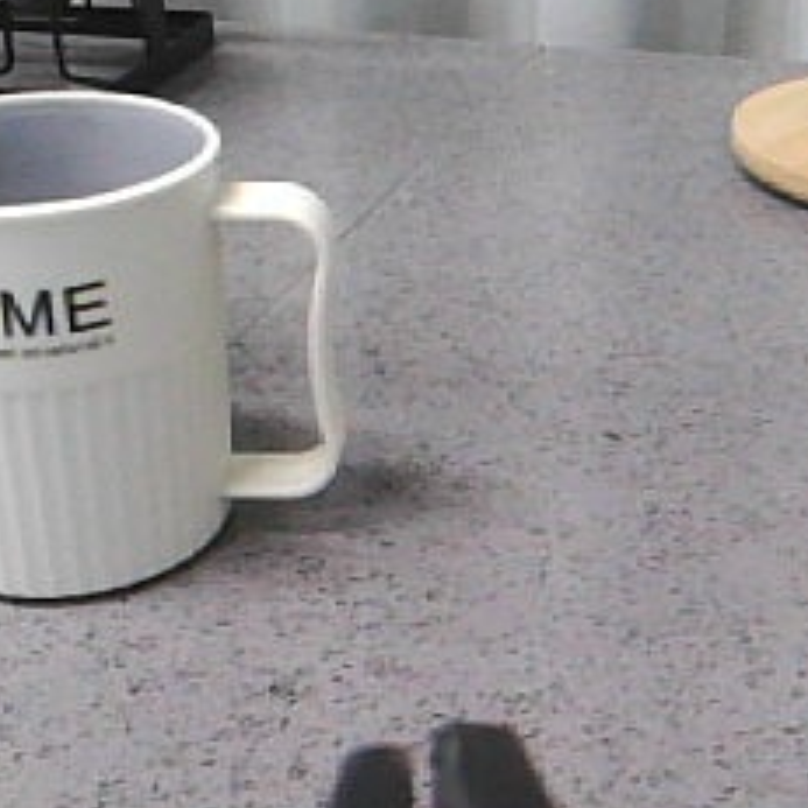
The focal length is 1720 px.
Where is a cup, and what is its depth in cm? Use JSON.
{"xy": [36, 232], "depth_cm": 34.5}
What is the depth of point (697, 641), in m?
0.375
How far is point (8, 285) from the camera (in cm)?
35.1
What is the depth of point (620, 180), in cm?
63.1
